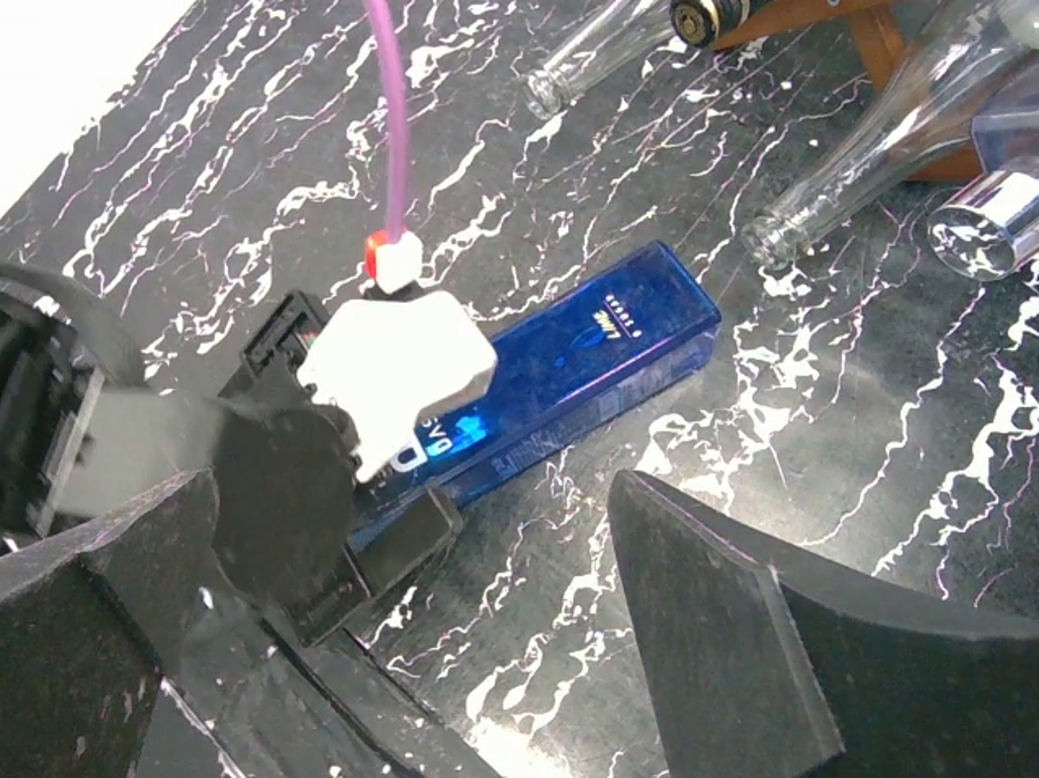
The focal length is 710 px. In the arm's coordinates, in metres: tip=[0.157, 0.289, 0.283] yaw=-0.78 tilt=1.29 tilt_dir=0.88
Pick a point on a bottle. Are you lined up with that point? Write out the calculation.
Bottle: at (986, 33)
Where the gripper would land if lowered straight down: (554, 613)
Error right in the picture: about 0.233 m
Error up in the picture: about 0.241 m
Picture right, in the arm's axes = (cos(yaw), sin(yaw)) = (cos(-0.78), sin(-0.78)) = (0.711, -0.703)
Picture up, in the arm's axes = (-sin(yaw), cos(yaw)) = (0.703, 0.711)
Move = error right * picture right + error up * picture up = 0.233 * (0.711, -0.703) + 0.241 * (0.703, 0.711) = (0.335, 0.008) m
Goal = tip + move = (0.157, 0.289) + (0.335, 0.008) = (0.492, 0.297) m
Length of the move = sqrt(0.335^2 + 0.008^2) = 0.335 m
Lined up (within 0.02 m)? 0.335 >= 0.02, so no
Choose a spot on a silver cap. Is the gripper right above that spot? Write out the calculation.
Silver cap: at (1000, 220)
Where the gripper would land if lowered straight down: (554, 613)
Error right in the picture: about 0.181 m
Error up in the picture: about 0.107 m
Picture right, in the arm's axes = (cos(yaw), sin(yaw)) = (cos(-0.78), sin(-0.78)) = (0.711, -0.703)
Picture up, in the arm's axes = (-sin(yaw), cos(yaw)) = (0.703, 0.711)
Move = error right * picture right + error up * picture up = 0.181 * (0.711, -0.703) + 0.107 * (0.703, 0.711) = (0.204, -0.051) m
Goal = tip + move = (0.157, 0.289) + (0.204, -0.051) = (0.361, 0.238) m
Length of the move = sqrt(0.204^2 + (-0.051)^2) = 0.210 m
Lined up (within 0.02 m)? 0.210 >= 0.02, so no
